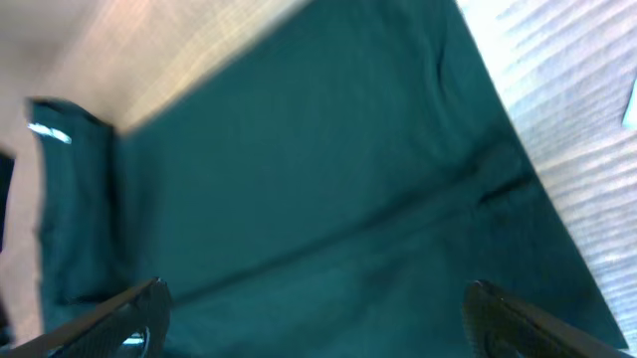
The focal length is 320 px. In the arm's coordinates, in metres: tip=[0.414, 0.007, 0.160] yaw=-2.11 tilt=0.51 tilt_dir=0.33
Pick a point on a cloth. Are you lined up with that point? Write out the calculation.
Cloth: at (328, 190)
Where the gripper would land: (401, 202)
Error right in the picture ≈ -0.059 m
Error up in the picture ≈ 0.005 m
Picture right, in the arm's axes = (cos(yaw), sin(yaw)) = (cos(-2.11), sin(-2.11)) = (-0.513, -0.858)
Picture up, in the arm's axes = (-sin(yaw), cos(yaw)) = (0.858, -0.513)
Move = error right * picture right + error up * picture up = -0.059 * (-0.513, -0.858) + 0.005 * (0.858, -0.513) = (0.035, 0.048) m
Target = tip + move = (0.414, 0.007) + (0.035, 0.048) = (0.449, 0.055) m
Distance to move = sqrt(0.035^2 + 0.048^2) = 0.059 m
Lined up (within 0.02 m)? 0.059 >= 0.02, so no
